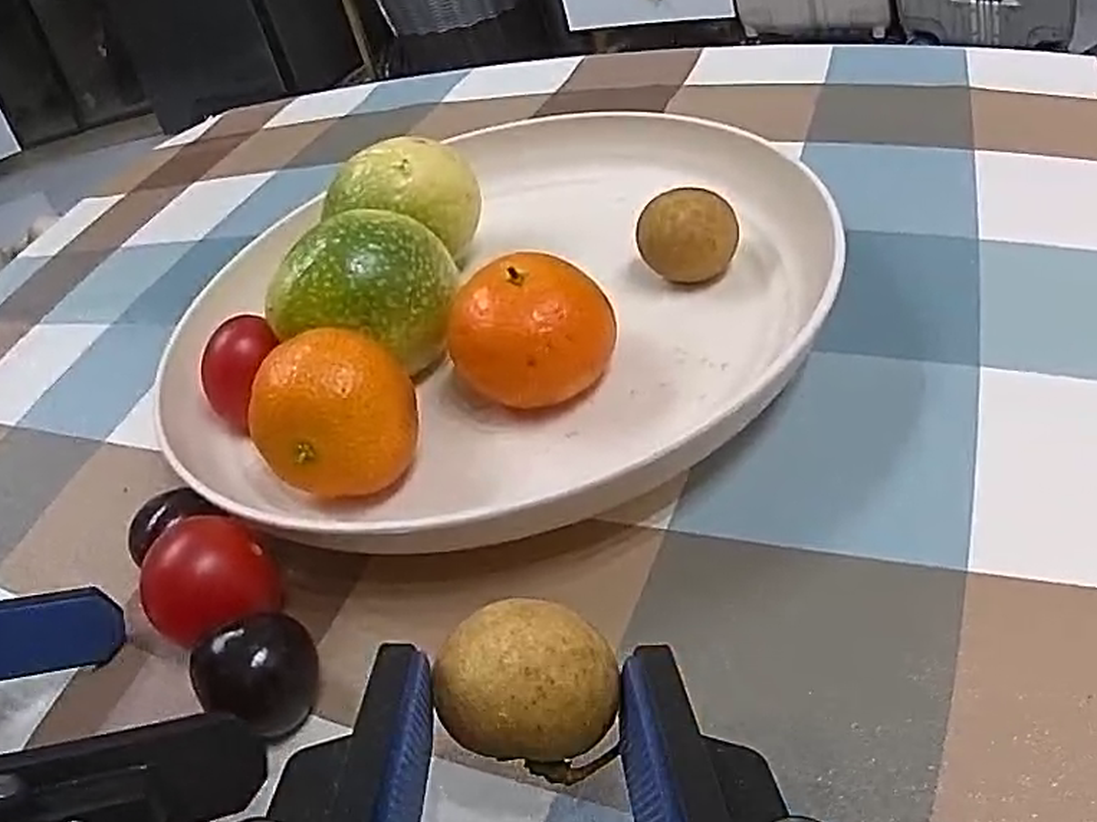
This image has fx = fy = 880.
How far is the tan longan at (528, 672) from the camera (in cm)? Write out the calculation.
Actual size: about 2.6 cm
Edges: (513, 763), (541, 599)
Apparent size = sqrt((541 - 513)^2 + (763 - 599)^2) = 166 px
Distance = focal length * actual size / apparent size = 880 * 2.6 / 166 = 13.8 cm
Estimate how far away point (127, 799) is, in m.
0.137
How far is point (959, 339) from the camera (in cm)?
23.6
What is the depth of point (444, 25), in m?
2.060
